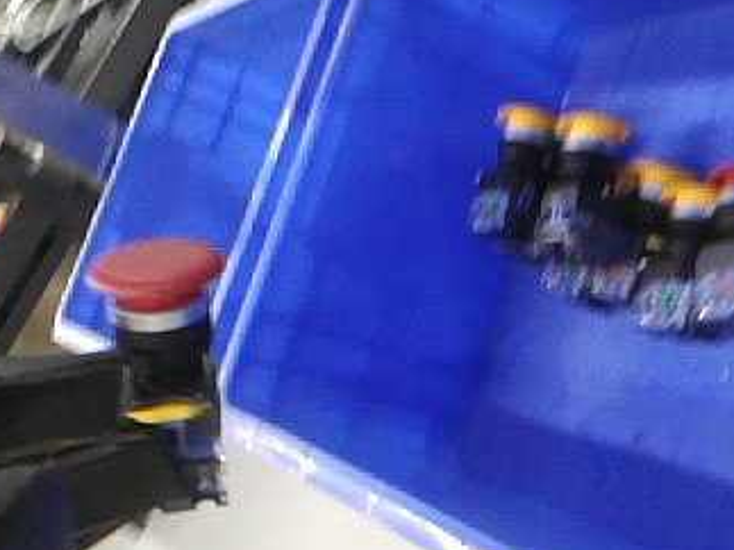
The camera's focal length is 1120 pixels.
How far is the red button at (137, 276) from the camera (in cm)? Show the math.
Actual size ≈ 3.7 cm
Edge pixels: (87, 276), (219, 276)
Apparent size = 219 - 87 = 132 px
Depth = focal length × actual size / apparent size = 1120 × 3.7 / 132 = 31.4 cm
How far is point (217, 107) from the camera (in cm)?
111.1
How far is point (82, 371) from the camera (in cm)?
34.3
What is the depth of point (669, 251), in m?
0.551
